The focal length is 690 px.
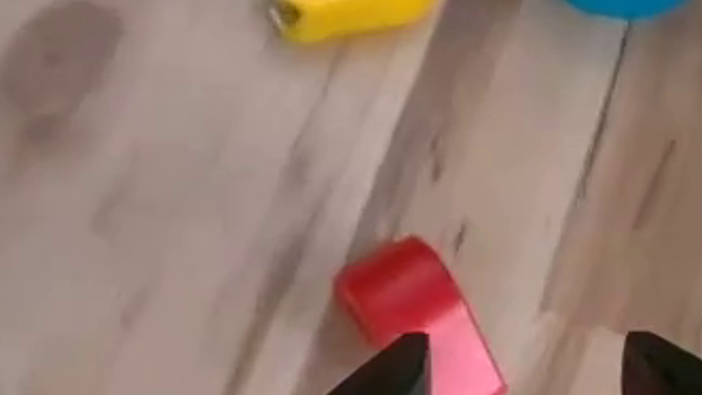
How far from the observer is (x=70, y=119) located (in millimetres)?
145

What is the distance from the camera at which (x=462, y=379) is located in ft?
0.414

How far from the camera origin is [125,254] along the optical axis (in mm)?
141

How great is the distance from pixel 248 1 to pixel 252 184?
0.131ft

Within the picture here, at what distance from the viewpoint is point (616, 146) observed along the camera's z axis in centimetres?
15.9

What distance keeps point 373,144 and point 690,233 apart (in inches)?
3.19

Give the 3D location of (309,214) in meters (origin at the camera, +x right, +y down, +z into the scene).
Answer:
(-0.008, 0.004, 0.147)

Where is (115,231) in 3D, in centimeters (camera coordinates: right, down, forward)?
(-4.4, 0.7, 14.2)

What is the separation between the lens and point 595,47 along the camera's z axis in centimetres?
16.3

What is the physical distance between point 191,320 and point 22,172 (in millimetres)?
42

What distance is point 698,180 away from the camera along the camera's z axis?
161 mm

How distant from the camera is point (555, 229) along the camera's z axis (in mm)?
153

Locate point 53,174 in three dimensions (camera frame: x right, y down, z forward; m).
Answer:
(-0.055, -0.004, 0.143)

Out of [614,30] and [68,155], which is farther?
[614,30]

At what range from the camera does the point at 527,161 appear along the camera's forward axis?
0.155 meters

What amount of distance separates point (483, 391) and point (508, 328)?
24mm

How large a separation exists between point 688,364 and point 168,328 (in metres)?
0.097

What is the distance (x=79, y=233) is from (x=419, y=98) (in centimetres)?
7.4

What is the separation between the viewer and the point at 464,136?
6.08 inches
